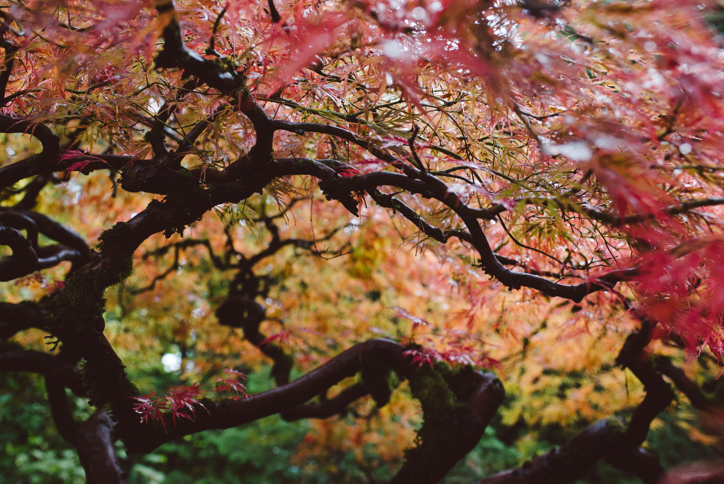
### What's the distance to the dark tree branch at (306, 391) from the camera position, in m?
Close to 0.944 m.

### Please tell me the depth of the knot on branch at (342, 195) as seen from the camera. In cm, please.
Approximately 65.9 cm.

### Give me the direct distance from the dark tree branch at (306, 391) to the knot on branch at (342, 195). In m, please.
Approximately 0.483 m.

